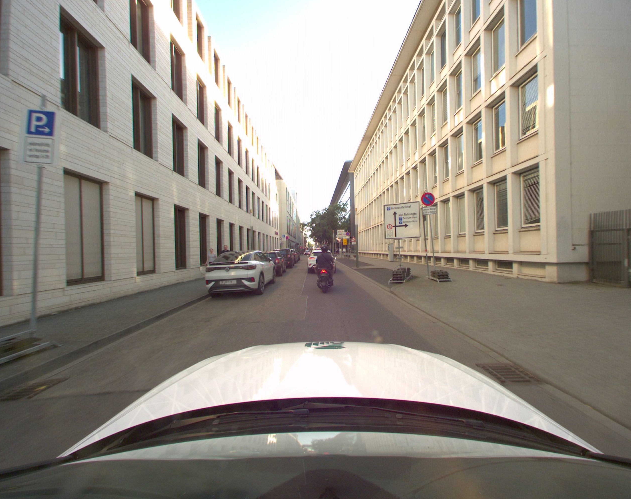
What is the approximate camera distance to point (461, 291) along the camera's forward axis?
7477 millimetres

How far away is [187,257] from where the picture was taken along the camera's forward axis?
40.9 feet

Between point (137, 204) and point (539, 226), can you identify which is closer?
point (539, 226)

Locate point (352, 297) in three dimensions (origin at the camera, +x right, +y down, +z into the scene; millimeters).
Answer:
(1193, 1528, 7749)

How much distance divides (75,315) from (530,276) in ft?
44.3

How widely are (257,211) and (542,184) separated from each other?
24.6 metres

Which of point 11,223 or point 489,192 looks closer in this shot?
point 11,223

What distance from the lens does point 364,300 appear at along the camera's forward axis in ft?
23.7

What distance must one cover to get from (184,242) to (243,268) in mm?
6258

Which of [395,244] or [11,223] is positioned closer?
[11,223]

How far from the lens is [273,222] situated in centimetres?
3889

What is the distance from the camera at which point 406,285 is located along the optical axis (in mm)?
9009

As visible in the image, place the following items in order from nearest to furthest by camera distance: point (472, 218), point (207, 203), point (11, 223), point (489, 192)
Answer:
point (11, 223), point (489, 192), point (472, 218), point (207, 203)

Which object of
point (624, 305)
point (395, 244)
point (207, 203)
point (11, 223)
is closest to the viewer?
point (624, 305)

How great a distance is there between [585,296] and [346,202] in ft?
182

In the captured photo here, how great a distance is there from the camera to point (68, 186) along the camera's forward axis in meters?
6.62

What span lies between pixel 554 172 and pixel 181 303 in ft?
39.4

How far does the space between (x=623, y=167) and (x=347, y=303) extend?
9.60 metres

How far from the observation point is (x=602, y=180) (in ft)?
24.0

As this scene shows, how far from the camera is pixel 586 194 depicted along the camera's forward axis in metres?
7.34

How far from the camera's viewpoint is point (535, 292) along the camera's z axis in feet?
21.5

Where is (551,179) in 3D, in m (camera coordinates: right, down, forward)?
(7.36, -2.14, 7.37)

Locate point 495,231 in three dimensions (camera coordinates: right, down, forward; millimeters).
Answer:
(7605, -727, 10043)
